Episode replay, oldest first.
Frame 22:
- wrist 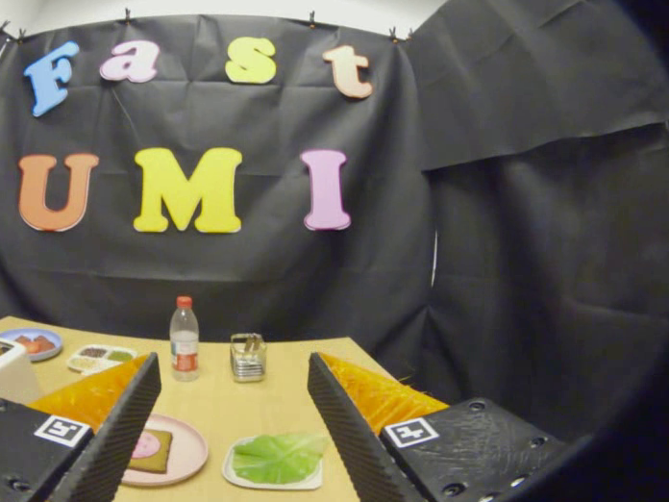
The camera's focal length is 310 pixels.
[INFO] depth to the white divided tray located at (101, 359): 0.555 meters
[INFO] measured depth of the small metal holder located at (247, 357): 0.644 meters
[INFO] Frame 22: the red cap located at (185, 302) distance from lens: 0.582 meters
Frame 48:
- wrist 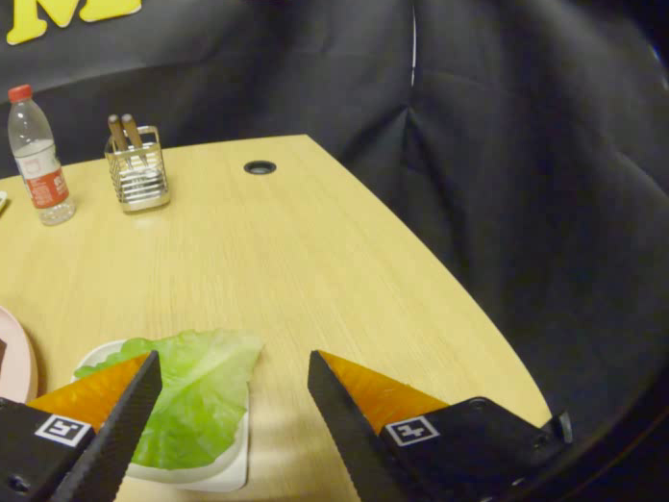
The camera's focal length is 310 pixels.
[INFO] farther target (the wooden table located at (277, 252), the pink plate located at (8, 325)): The wooden table
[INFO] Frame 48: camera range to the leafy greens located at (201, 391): 0.178 meters
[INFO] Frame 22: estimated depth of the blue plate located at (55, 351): 0.490 meters
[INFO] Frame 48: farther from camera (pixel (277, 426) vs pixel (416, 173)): Pixel (416, 173)
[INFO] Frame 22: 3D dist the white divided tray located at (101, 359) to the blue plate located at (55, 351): 0.131 meters
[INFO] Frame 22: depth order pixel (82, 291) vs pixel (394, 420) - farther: Pixel (82, 291)
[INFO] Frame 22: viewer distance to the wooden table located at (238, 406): 0.537 meters
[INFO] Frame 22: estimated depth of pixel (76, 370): 0.474 meters
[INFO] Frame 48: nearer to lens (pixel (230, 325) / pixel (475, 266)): Pixel (230, 325)
